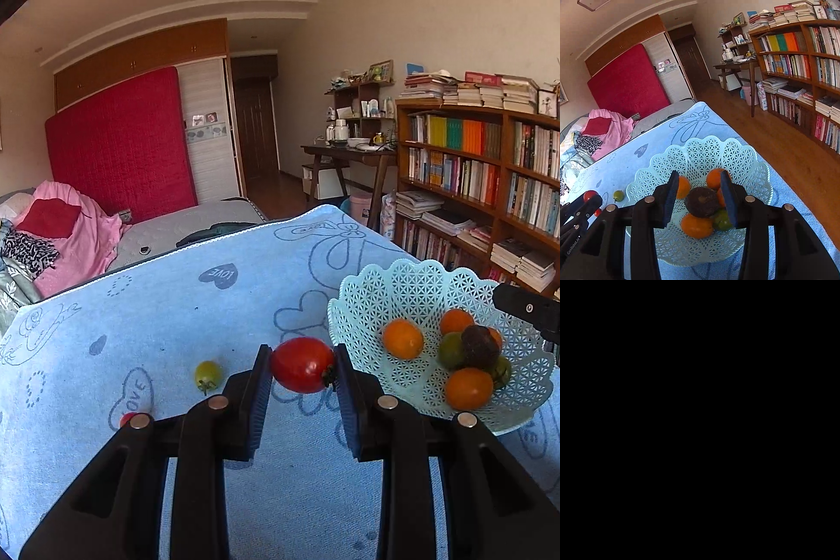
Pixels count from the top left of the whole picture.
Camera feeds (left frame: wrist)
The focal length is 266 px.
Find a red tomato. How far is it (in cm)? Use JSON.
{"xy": [304, 365], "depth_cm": 10.7}
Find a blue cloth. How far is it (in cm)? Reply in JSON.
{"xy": [176, 310], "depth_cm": 33.2}
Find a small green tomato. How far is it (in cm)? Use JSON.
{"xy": [208, 373], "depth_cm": 22.1}
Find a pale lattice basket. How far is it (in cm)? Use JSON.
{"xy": [391, 285], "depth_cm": 28.2}
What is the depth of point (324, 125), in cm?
290.2
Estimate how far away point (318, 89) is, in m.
2.74
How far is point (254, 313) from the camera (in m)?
0.32
